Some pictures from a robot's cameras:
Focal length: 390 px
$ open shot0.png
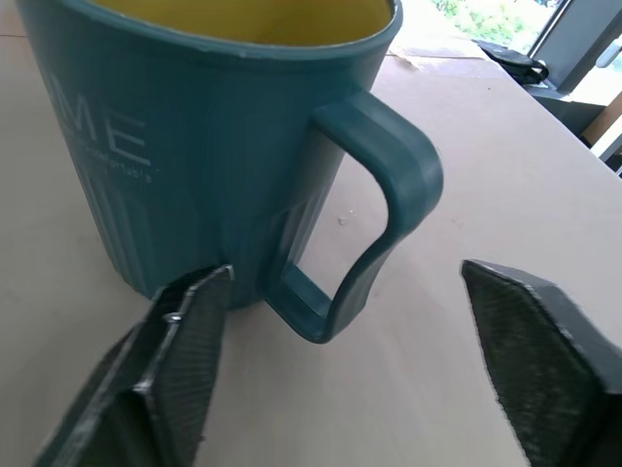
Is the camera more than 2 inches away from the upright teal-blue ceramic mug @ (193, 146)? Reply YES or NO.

YES

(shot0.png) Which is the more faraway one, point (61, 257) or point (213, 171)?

point (61, 257)

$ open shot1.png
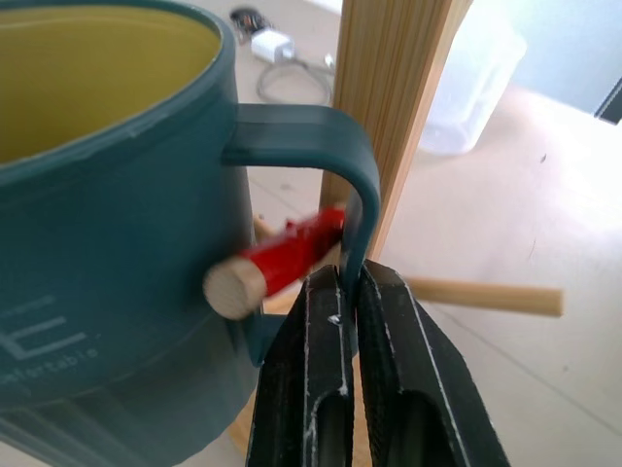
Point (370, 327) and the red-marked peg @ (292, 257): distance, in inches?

0.8

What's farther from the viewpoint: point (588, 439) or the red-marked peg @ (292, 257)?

point (588, 439)

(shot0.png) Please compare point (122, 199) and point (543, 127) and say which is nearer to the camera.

point (122, 199)

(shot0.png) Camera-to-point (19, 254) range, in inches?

5.0

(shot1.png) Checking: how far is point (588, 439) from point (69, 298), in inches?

11.6

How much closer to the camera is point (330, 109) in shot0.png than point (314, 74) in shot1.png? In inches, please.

16.9

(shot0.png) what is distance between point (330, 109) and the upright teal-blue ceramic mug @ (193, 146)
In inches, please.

1.1

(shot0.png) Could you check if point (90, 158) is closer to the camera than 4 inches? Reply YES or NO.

YES

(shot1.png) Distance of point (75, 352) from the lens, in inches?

2.7

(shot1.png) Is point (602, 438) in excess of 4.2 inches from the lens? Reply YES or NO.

YES

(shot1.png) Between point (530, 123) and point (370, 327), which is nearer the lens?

point (370, 327)

